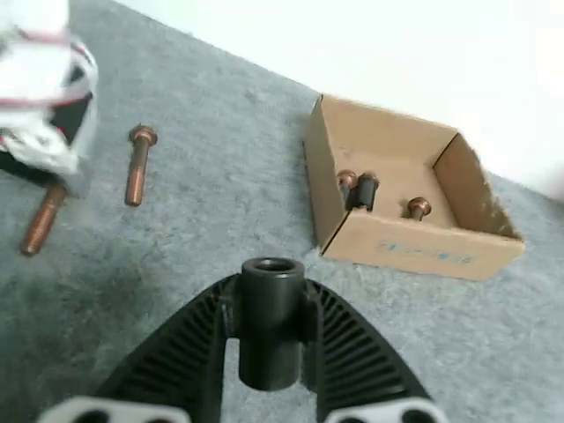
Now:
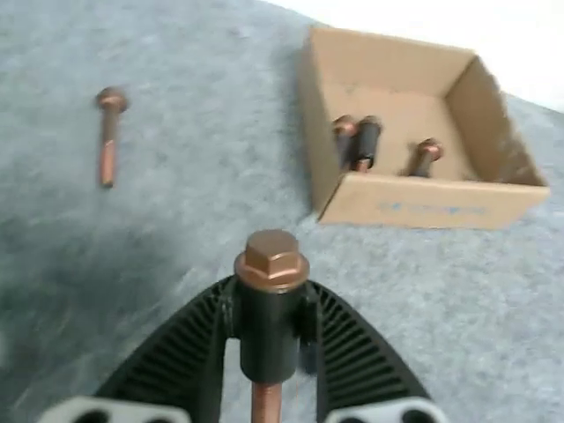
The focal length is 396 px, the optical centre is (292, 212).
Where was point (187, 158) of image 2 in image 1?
[206, 191]
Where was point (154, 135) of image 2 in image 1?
[178, 169]
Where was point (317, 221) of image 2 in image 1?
[321, 255]
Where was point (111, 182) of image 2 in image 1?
[138, 202]
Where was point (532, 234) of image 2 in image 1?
[512, 289]
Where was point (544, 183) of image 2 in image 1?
[521, 239]
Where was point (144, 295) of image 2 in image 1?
[161, 303]
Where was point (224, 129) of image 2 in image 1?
[239, 171]
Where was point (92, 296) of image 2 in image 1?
[113, 298]
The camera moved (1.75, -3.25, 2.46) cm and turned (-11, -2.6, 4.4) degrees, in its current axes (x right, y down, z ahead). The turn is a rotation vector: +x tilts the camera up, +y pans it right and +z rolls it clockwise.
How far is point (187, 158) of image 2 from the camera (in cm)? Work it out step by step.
Same point in image 1: (206, 191)
Lens distortion: small
Without the rotation = (206, 191) rotated by (11, 2.6, -4.4) degrees = (218, 120)
Disparity in y = 120 − 158 = -38 px
Pixels from centre = 120 − 212 = -92 px
Depth = (focal length × move down − pixels from centre × move ahead) / disparity = (396 × (-3.25) − (-92) × 2.46) / (-38) = (-1287 − (-226.32)) / (-38) = -1060.68 / (-38) = 27.9 cm
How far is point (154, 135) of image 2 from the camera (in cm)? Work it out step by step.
Same point in image 1: (178, 169)
Lens distortion: small
Without the rotation = (178, 169) rotated by (11, 2.6, -4.4) degrees = (187, 99)
Disparity in y = 99 − 135 = -36 px
Pixels from centre = 99 − 212 = -113 px
Depth = (focal length × move down − pixels from centre × move ahead) / disparity = (396 × (-3.25) − (-113) × 2.46) / (-36) = (-1287 − (-277.98)) / (-36) = -1009.02 / (-36) = 28.0 cm
